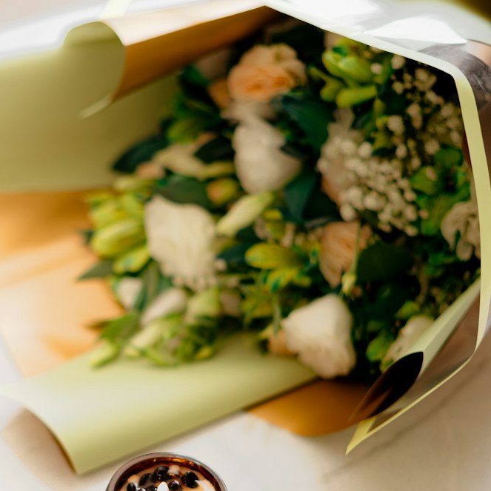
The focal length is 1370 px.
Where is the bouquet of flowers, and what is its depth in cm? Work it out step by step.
Pixel: (289, 209)
Opposite edges: (85, 278), (461, 138)
Span in pixels = √((461 − 85)² + (278 − 138)²) = 401 px
Physical span ≈ 23.1 cm
Depth = focal length × physical span ÷ span in pixels = 1370 × 23.1 ÷ 401 = 78.9 cm
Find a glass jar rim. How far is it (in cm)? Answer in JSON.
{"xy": [152, 462], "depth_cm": 67.9}
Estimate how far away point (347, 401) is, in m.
0.784
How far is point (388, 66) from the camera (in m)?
0.734
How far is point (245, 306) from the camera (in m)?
0.814
